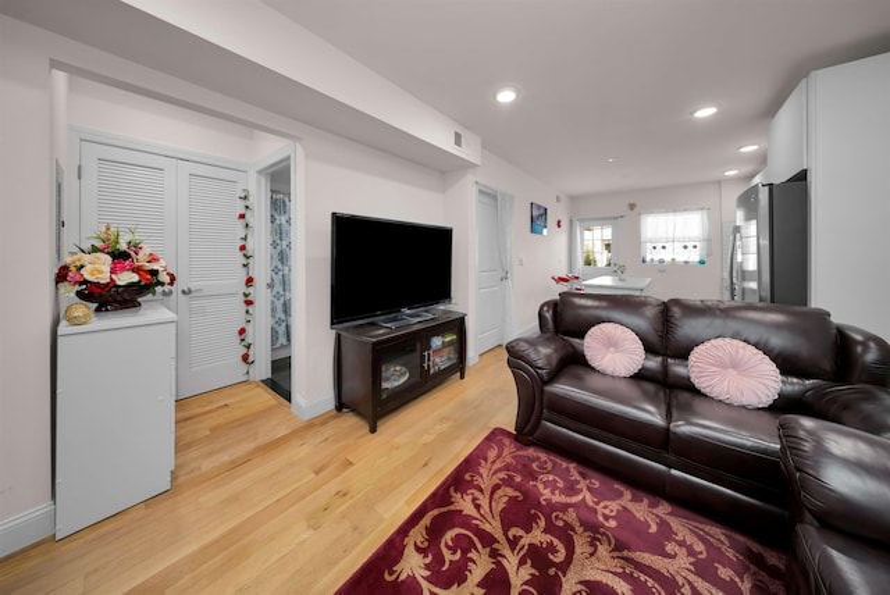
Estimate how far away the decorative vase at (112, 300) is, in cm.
161.7
